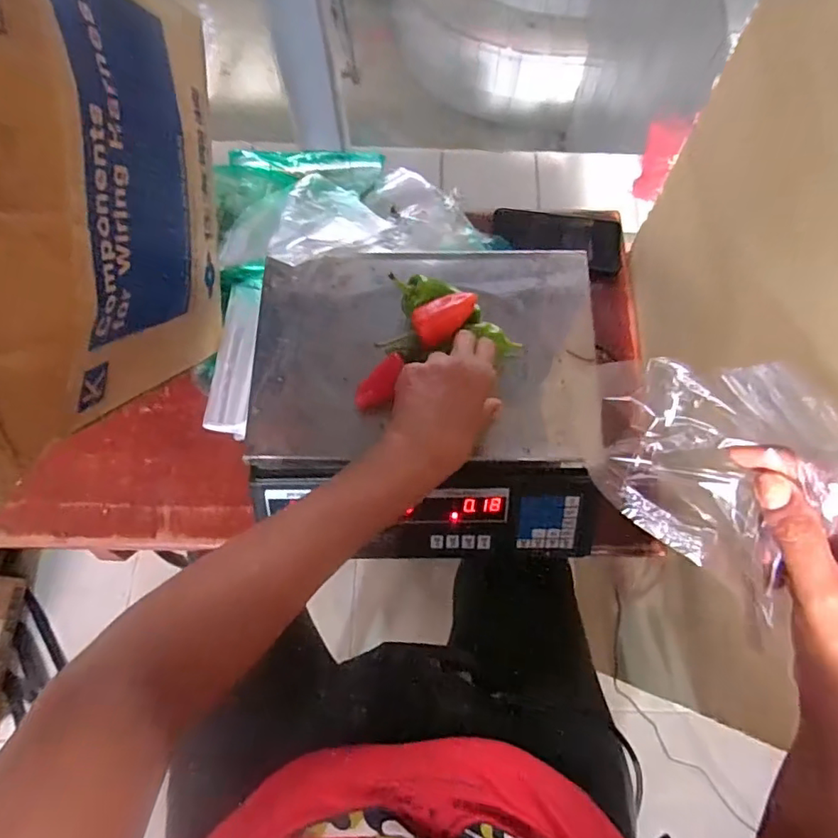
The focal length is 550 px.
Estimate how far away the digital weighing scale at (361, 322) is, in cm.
57.4
